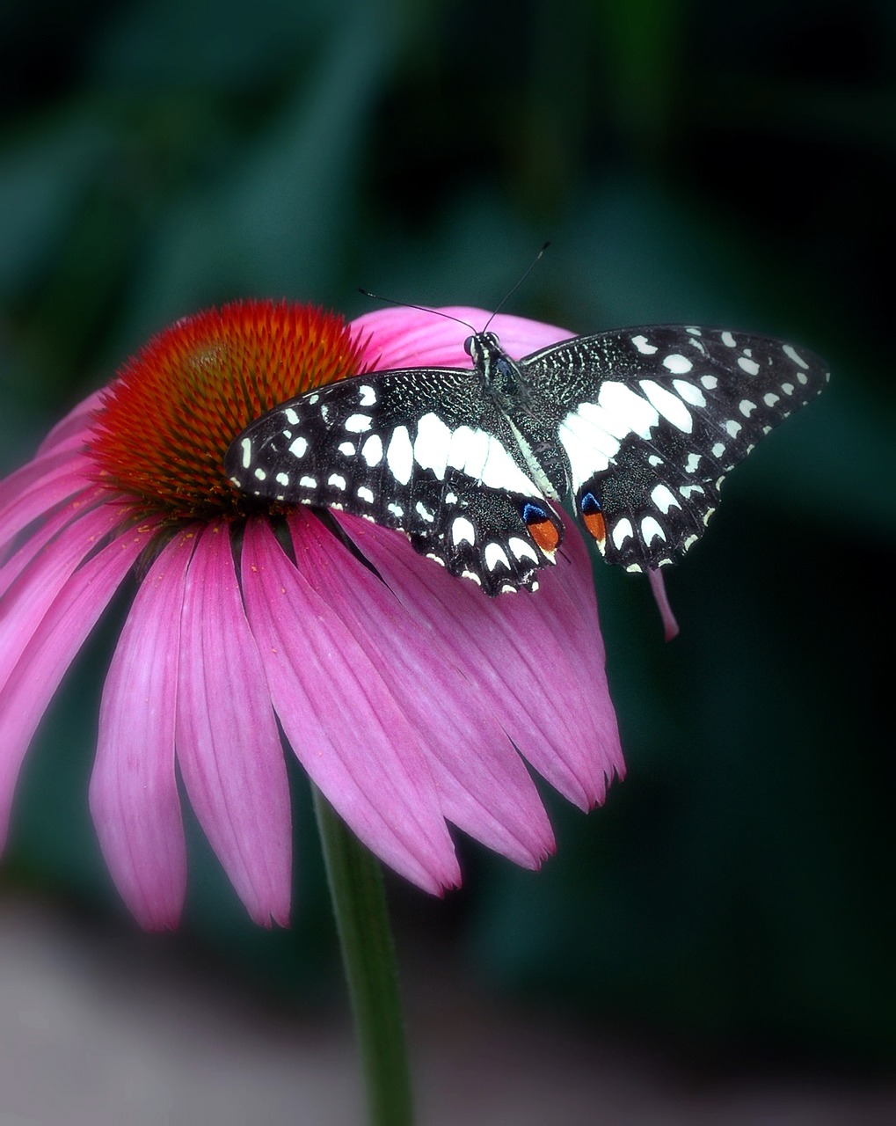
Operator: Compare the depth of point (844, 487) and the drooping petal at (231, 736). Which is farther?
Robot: It would be point (844, 487).
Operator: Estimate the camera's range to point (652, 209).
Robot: 12.9 inches or so.
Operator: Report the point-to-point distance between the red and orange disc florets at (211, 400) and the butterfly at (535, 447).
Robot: Around 1.7 inches.
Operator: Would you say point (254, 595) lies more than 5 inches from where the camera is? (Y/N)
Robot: Y
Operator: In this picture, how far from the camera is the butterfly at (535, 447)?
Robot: Roughly 9.1 inches from the viewpoint.
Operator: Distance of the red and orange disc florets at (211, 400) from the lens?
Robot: The red and orange disc florets at (211, 400) sits about 9.3 inches away.
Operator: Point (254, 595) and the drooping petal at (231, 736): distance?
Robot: The distance is about 0.8 inches.
